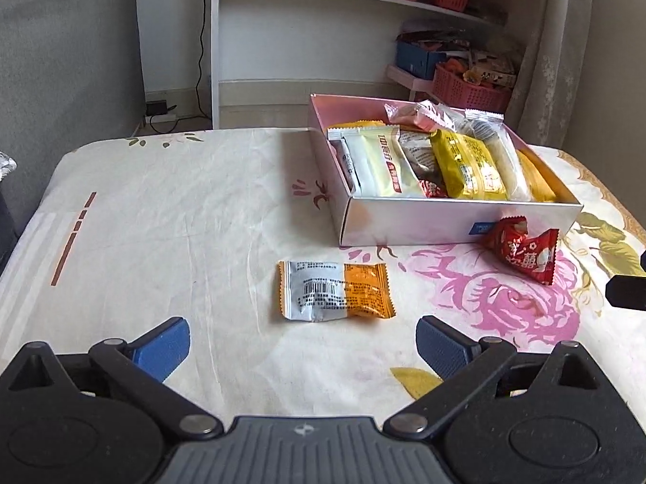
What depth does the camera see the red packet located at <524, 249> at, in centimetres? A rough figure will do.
24 centimetres, roughly.
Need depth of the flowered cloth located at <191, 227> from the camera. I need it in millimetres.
I'd estimate 270 millimetres.
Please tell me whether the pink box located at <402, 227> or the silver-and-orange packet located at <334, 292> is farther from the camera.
The pink box, I'd say.
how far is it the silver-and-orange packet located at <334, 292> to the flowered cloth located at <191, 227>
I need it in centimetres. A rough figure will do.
Roughly 12 centimetres.
